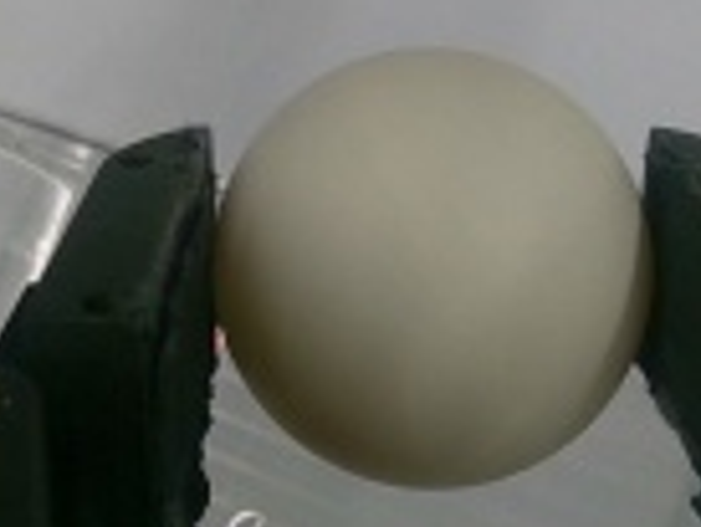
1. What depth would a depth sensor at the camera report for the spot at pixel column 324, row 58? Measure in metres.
0.317
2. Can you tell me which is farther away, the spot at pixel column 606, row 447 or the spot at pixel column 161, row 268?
spot at pixel column 606, row 447
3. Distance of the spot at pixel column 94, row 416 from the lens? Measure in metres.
0.074
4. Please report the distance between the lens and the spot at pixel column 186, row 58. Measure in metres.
0.327
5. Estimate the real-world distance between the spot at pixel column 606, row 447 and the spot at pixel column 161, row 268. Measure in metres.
0.227
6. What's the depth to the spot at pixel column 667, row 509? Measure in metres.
0.284
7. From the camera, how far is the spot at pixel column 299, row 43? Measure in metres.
0.319
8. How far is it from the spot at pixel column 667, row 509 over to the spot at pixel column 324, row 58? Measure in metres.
0.151
